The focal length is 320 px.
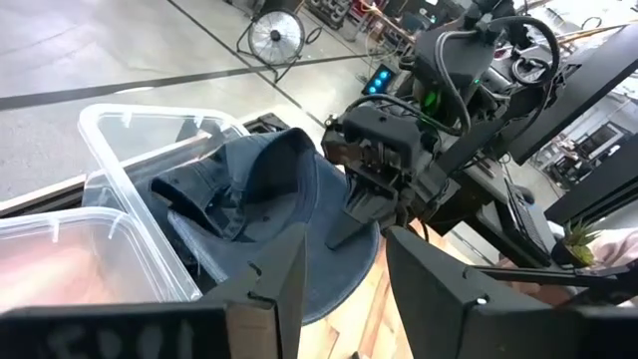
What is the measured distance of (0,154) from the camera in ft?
4.172

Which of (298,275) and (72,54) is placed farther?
(72,54)

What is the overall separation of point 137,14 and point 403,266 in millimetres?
3291

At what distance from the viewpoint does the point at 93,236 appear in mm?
327

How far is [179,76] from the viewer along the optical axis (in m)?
2.354

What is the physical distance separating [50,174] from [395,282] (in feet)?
5.486

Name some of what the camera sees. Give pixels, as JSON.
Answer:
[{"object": "blue-grey hat", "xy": [260, 184]}]

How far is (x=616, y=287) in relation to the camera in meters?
0.545

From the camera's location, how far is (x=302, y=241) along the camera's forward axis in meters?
0.092

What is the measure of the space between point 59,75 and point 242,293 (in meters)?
2.268

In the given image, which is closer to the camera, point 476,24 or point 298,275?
point 298,275

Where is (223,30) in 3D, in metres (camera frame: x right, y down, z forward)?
(-1.007, -1.567, 3.300)

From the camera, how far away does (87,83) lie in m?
1.804

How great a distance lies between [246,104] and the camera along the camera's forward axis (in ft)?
8.487

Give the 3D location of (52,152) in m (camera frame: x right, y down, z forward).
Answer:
(-1.175, -0.134, 1.392)

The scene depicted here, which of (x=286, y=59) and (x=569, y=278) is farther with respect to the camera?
(x=286, y=59)

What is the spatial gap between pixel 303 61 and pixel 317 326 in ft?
12.585

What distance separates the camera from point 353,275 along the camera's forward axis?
0.879 ft
